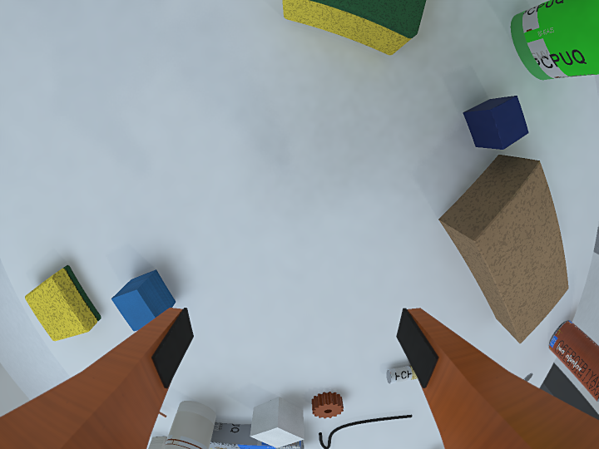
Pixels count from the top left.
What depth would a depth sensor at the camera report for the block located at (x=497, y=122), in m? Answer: About 0.112 m
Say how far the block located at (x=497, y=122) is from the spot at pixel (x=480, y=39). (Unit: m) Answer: About 0.077 m
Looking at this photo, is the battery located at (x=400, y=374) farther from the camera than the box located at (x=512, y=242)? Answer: Yes
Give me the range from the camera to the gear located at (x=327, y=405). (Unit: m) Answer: About 0.197 m
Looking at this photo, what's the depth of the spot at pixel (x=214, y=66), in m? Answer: About 0.128 m
